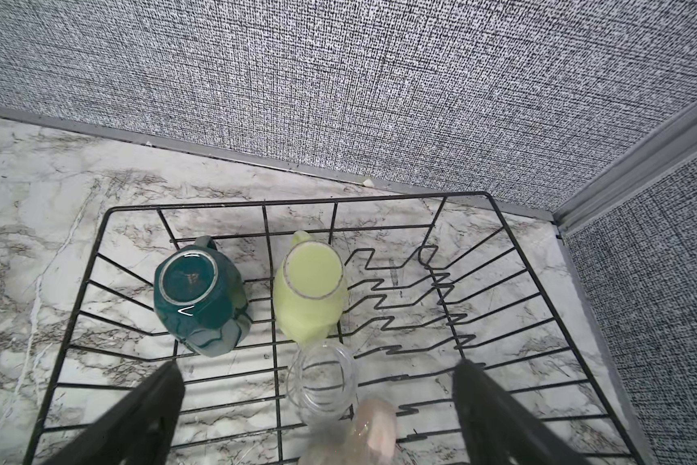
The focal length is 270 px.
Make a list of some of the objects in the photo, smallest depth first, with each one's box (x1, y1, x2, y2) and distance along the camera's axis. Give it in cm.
1. teal mug: [154, 236, 252, 357]; 21.9 cm
2. clear glass cup: [286, 340, 358, 425]; 23.1 cm
3. yellow mug: [273, 231, 348, 345]; 23.8 cm

